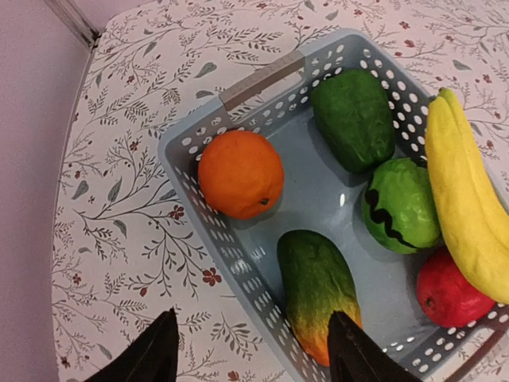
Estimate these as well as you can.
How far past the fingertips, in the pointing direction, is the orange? Roughly 123 mm ahead of the tips.
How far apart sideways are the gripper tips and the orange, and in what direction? Estimate: 9 mm to the left.
